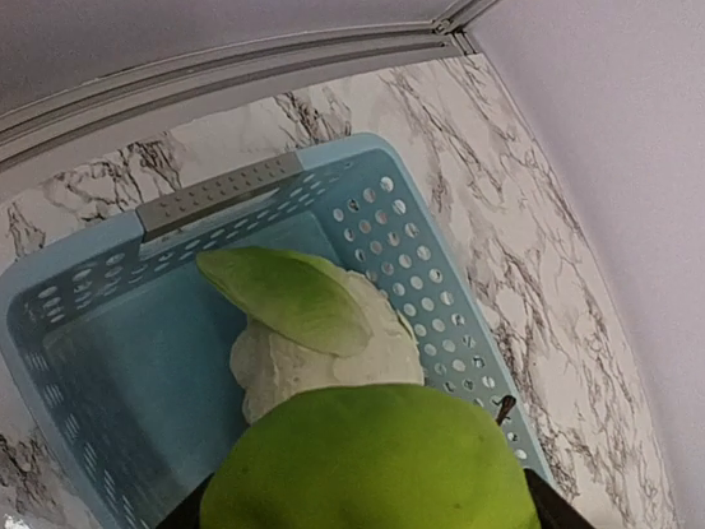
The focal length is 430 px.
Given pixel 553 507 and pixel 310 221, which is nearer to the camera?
pixel 553 507

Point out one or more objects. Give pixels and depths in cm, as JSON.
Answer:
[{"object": "cabbage", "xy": [321, 328], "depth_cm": 18.1}, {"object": "green pear", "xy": [372, 481], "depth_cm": 5.8}, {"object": "blue basket", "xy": [54, 340], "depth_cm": 17.7}]

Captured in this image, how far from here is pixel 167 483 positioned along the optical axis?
0.191m

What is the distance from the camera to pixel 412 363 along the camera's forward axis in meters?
0.228

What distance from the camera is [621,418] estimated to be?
50.8 centimetres

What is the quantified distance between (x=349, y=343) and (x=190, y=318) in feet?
0.314

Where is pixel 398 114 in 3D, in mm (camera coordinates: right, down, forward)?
(41, -138, 377)

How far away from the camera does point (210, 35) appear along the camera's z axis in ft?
1.020

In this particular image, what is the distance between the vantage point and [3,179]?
0.609 ft

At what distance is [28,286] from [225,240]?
0.123 m

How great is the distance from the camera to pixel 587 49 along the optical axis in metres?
0.461

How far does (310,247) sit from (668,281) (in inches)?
21.62

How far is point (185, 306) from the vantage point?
0.735 feet

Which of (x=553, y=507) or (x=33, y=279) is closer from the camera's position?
(x=553, y=507)

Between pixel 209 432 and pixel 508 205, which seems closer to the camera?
pixel 209 432

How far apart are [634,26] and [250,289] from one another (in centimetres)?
55.0

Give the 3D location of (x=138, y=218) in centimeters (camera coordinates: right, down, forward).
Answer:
(-7.9, -1.7, 14.5)

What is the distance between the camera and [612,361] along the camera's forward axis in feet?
1.713
